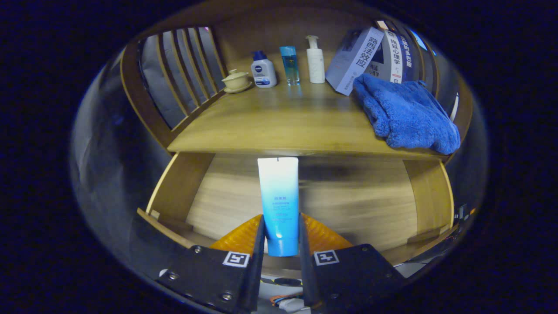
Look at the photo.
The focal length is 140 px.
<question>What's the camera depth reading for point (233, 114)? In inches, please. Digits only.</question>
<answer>10.3</answer>
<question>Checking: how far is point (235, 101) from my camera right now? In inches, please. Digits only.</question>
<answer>12.2</answer>
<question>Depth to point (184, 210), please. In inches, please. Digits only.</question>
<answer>9.5</answer>
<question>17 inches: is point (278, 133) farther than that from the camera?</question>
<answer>No</answer>
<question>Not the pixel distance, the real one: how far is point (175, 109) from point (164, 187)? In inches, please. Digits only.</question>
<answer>18.8</answer>
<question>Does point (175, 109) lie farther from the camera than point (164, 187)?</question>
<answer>Yes</answer>
